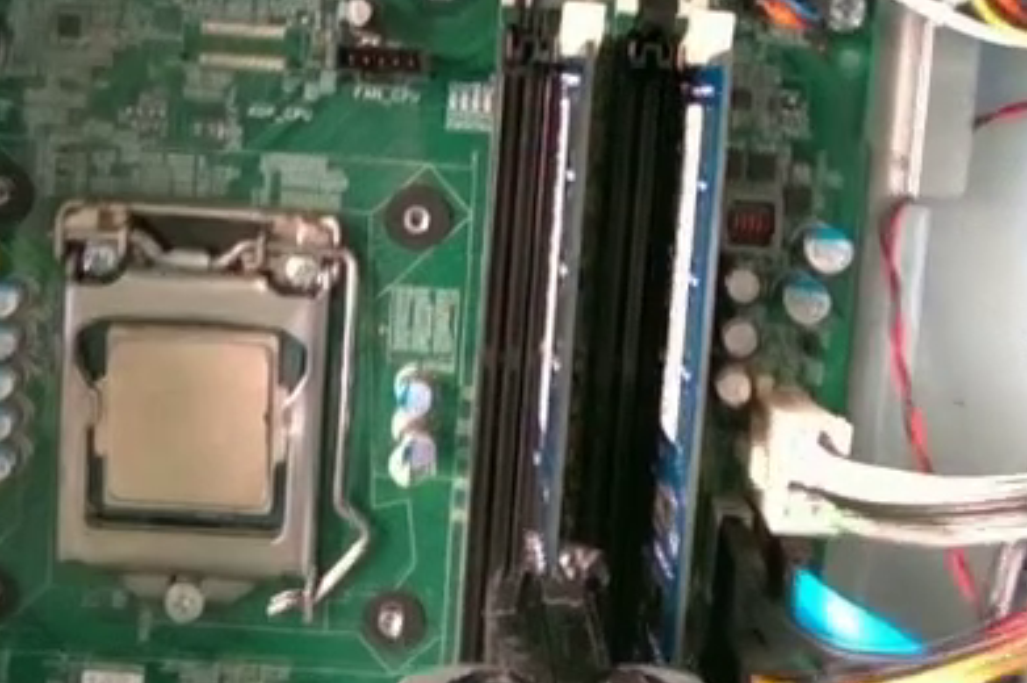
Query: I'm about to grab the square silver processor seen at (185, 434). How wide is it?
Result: 1.2 inches
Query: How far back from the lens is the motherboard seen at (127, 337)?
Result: 7.3 inches
